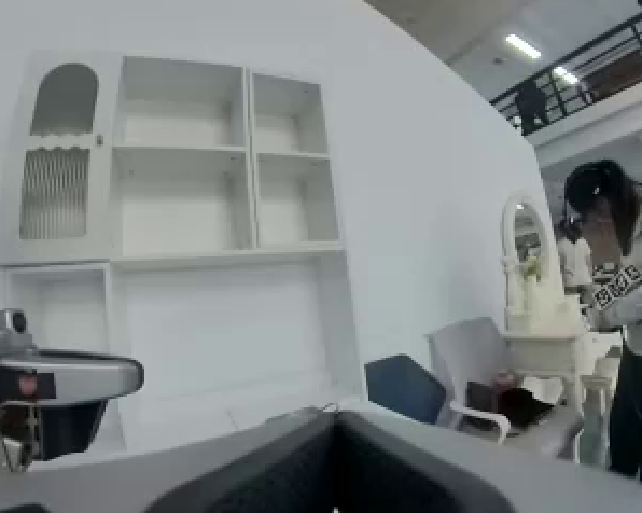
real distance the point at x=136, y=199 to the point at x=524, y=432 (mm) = 1775
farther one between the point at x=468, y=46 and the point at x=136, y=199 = point at x=468, y=46
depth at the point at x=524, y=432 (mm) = 1133
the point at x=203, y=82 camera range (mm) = 1072
